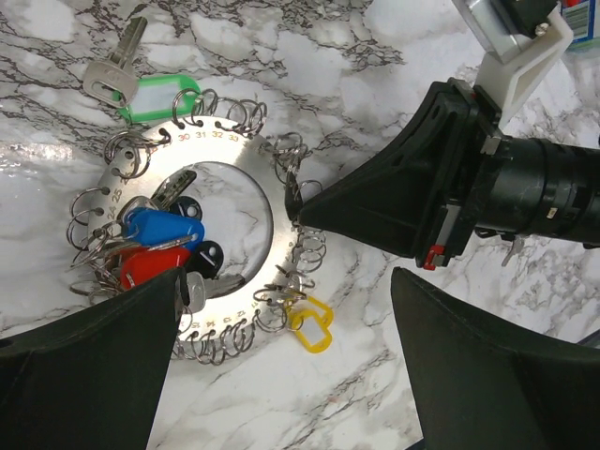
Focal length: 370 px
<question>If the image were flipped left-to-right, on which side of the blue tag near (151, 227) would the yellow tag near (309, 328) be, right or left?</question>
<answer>Left.</answer>
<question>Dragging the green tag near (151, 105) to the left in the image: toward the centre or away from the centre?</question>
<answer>Away from the centre.</answer>
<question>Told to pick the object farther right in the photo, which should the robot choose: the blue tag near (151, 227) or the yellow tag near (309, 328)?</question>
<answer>The yellow tag.</answer>
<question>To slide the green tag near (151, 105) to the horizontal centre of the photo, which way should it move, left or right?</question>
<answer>Right.</answer>
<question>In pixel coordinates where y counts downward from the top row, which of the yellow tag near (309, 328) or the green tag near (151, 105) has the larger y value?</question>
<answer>The yellow tag.</answer>
